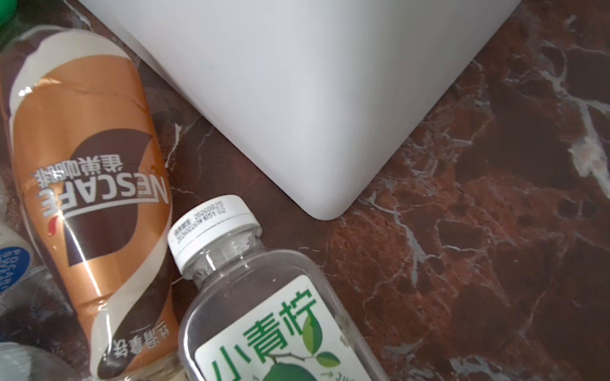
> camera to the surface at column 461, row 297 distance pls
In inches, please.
6.6 in or so.
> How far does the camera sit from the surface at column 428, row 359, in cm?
Estimated at 15.9 cm.
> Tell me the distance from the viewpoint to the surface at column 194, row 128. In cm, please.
Close to 19.5 cm.
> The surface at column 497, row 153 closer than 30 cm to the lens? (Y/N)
Y.
